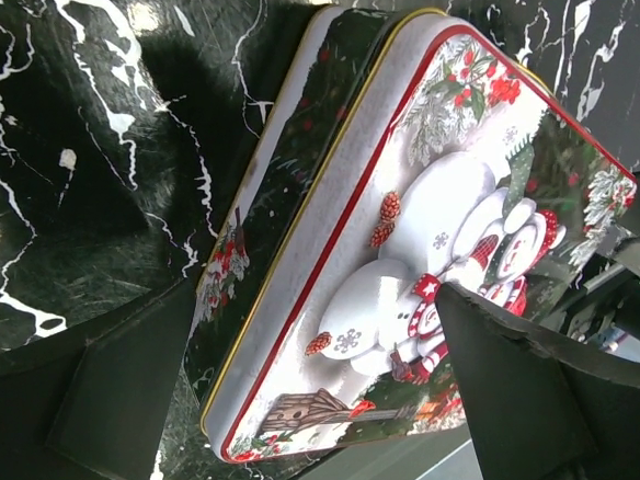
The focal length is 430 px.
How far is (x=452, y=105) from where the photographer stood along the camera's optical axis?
0.403 ft

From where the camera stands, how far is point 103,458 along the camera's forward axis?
89mm

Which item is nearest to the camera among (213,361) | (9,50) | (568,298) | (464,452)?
(9,50)

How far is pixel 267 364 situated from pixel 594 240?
0.176m

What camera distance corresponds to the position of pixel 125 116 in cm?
14.3

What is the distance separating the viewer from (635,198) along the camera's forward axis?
253 millimetres

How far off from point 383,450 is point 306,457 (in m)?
0.084

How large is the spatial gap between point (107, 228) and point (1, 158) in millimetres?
39

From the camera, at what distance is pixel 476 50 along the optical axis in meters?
0.119

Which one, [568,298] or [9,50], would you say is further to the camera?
[568,298]

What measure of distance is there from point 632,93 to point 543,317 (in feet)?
0.639

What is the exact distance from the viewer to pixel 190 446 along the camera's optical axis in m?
0.234

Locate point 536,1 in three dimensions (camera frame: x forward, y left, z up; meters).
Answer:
(0.214, -0.111, 0.122)

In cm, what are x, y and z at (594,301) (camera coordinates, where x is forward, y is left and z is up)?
(42.8, -27.8, -6.3)

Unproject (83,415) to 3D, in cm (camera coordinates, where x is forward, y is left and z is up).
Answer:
(8.1, 4.5, -3.3)

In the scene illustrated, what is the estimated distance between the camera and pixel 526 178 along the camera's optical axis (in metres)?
0.157

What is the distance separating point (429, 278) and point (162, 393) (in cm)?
9.6

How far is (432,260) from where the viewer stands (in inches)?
5.99

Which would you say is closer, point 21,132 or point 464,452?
point 21,132

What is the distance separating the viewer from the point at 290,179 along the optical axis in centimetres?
14.0

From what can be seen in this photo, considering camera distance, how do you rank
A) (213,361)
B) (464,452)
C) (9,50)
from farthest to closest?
(464,452) → (213,361) → (9,50)

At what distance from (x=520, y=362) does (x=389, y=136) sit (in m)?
0.065
